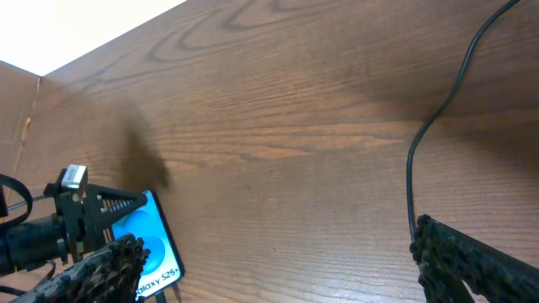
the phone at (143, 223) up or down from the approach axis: down
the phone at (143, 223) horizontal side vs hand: left
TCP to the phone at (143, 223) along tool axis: 26.2 cm
